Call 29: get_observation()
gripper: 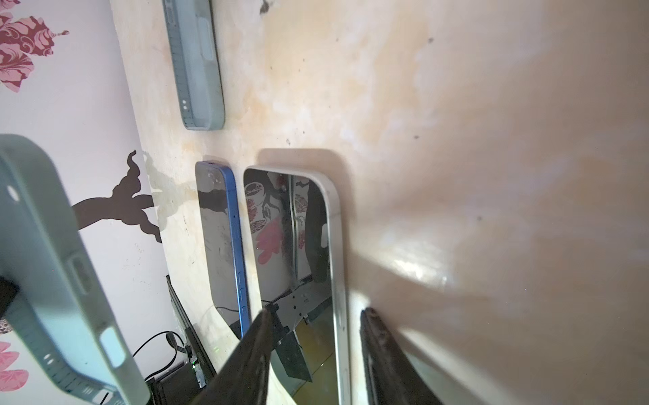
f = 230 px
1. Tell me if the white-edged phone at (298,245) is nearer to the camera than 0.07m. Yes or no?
No.
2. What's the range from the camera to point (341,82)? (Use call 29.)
The camera sees point (341,82) at a depth of 0.083m.
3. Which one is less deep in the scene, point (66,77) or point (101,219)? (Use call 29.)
Checking point (66,77) against point (101,219), the one with less depth is point (66,77).
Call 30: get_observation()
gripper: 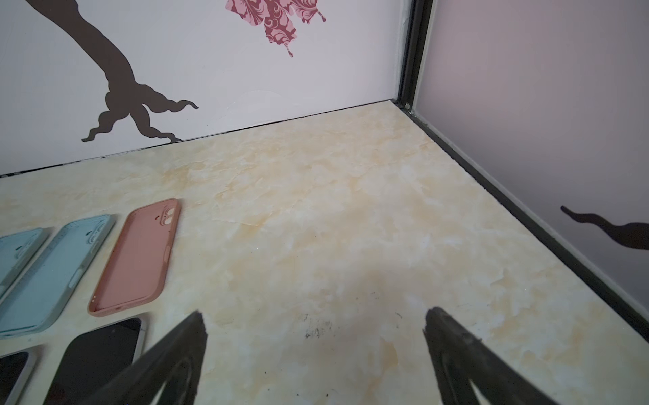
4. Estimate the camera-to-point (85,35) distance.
The distance from the camera to point (85,35) is 0.403m.
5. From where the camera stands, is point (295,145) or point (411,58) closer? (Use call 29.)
Of point (295,145) and point (411,58), the lower depth value goes to point (411,58).
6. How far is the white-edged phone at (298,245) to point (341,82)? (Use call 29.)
The white-edged phone at (298,245) and point (341,82) sit about 0.073m from each other.
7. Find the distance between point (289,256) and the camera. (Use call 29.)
The camera sees point (289,256) at a depth of 0.123m.
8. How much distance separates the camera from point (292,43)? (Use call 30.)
The z-distance from the camera to point (292,43) is 0.476m.
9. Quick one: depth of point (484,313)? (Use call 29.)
The distance from the camera to point (484,313) is 0.063m.
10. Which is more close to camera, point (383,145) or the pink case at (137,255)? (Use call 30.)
Between the pink case at (137,255) and point (383,145), the nearer to the camera turns out to be the pink case at (137,255).
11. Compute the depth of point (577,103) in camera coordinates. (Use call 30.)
Relative to the camera, point (577,103) sits at a depth of 0.257m.
